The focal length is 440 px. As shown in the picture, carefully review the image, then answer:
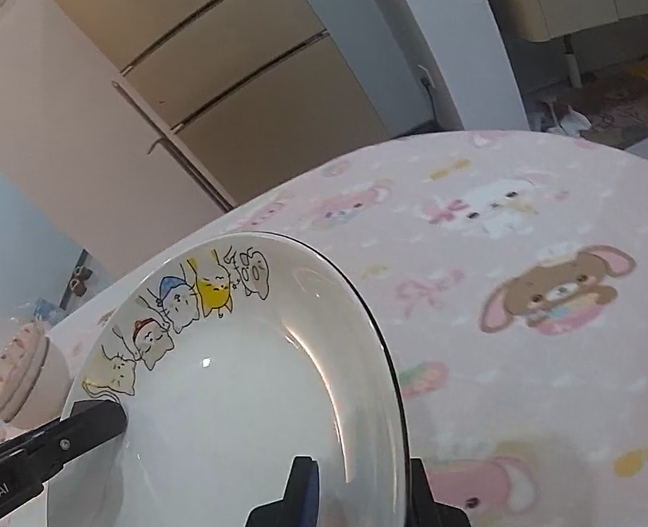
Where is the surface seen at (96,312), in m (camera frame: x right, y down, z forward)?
(-0.324, 0.055, 0.556)

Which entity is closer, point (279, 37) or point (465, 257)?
point (465, 257)

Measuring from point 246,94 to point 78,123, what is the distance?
0.894 metres

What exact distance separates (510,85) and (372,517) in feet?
4.843

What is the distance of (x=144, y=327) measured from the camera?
20.1cm

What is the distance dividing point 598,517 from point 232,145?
4.146 ft

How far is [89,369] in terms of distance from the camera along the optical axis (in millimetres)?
201

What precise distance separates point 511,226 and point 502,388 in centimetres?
11.9

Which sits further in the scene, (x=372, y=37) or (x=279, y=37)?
(x=372, y=37)

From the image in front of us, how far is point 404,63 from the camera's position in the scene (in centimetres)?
162.1

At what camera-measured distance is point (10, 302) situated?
8.408 ft

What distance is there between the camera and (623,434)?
148 mm

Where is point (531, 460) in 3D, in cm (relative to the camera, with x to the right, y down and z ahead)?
(9.3, 8.5, 16.4)

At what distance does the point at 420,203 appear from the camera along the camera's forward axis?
1.094 feet

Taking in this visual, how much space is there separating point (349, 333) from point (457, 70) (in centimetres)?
134.0

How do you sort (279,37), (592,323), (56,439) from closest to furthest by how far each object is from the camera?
(56,439) → (592,323) → (279,37)

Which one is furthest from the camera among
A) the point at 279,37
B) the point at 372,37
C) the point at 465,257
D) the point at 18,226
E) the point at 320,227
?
the point at 18,226

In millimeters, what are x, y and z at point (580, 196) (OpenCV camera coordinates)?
(170, -54, 256)

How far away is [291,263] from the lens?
0.157 metres

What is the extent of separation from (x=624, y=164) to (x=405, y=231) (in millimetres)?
175

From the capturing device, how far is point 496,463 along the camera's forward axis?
17.1 cm

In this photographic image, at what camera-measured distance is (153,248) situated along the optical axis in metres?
1.980

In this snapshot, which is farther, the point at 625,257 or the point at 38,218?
the point at 38,218
